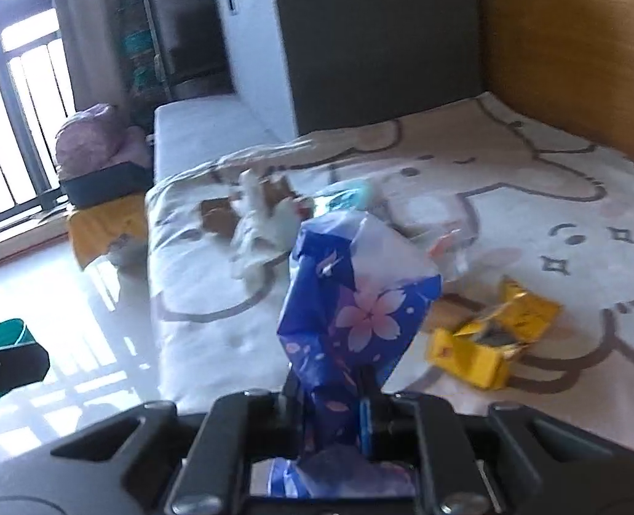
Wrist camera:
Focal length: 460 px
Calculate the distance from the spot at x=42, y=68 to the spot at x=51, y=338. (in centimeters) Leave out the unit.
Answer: 117.5
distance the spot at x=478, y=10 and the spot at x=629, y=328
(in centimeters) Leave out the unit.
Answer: 59.0
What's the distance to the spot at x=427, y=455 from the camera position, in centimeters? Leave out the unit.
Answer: 6.9
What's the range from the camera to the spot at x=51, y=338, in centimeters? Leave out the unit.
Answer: 132.4
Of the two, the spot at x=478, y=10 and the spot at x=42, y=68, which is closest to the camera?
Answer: spot at x=478, y=10
